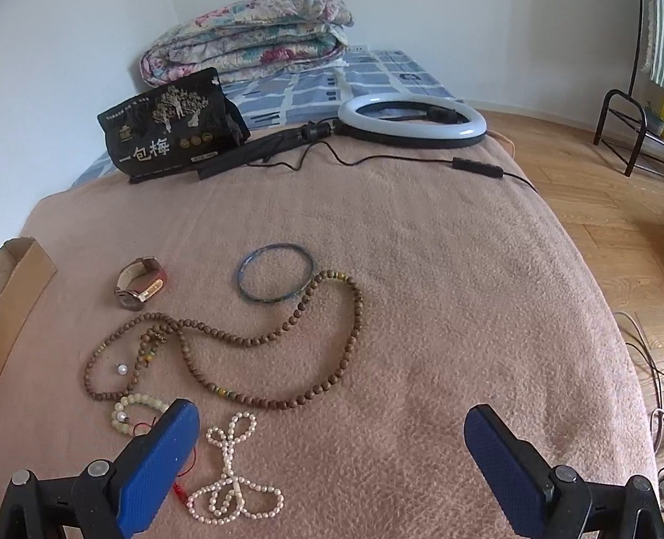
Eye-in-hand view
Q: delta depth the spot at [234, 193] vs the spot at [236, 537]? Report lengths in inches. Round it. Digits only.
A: 10
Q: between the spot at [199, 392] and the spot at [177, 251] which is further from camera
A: spot at [177, 251]
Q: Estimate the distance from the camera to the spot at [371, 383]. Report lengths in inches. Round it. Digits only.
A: 8
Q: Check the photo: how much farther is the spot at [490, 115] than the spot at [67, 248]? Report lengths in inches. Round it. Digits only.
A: 39
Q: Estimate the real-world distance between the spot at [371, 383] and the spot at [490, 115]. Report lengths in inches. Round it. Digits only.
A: 66
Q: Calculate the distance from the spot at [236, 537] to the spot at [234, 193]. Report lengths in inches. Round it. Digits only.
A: 15
